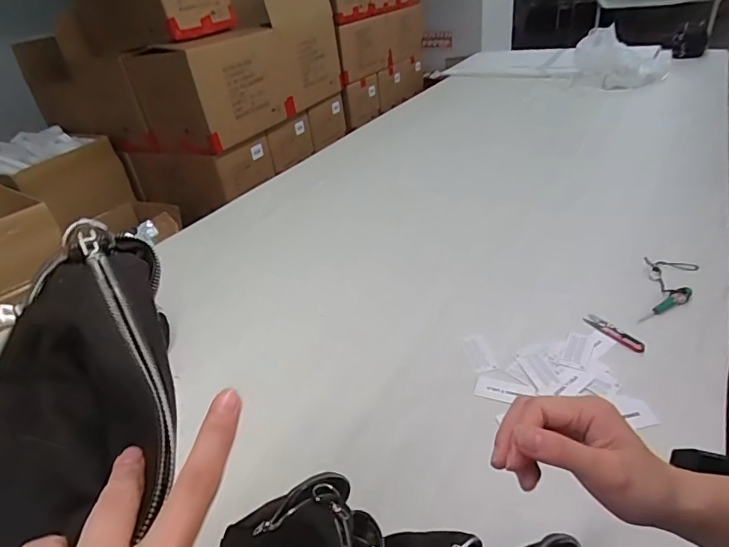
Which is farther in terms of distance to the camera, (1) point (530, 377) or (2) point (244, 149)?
(2) point (244, 149)

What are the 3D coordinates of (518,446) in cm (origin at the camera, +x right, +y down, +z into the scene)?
(9.6, 10.8, 29.1)

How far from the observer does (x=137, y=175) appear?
7.939 feet

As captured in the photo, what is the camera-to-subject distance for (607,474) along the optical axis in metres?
0.279

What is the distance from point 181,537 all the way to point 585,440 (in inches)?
9.85

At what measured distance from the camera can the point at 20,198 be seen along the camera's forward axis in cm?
176.2

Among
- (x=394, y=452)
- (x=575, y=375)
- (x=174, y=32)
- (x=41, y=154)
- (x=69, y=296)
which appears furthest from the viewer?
(x=41, y=154)

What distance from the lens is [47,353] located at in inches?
10.09

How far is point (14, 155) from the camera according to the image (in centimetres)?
214.3

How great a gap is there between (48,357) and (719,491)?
41.6 centimetres

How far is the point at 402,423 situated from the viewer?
68.8 cm

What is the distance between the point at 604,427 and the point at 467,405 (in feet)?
1.336

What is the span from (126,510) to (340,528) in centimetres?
29.2

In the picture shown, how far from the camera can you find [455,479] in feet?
2.014

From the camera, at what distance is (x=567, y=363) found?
74.3 cm

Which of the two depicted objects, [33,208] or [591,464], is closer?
[591,464]

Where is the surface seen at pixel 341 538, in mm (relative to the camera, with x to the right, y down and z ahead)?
(-21, 243, 430)

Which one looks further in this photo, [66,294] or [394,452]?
[394,452]

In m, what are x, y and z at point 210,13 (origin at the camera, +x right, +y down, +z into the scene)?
(-0.726, -1.228, 2.219)

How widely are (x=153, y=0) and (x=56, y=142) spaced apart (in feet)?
2.902

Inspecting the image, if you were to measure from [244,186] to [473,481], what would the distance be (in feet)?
7.062

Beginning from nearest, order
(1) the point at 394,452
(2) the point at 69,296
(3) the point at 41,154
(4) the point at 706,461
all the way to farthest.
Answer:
1. (2) the point at 69,296
2. (4) the point at 706,461
3. (1) the point at 394,452
4. (3) the point at 41,154

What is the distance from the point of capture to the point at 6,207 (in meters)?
1.753
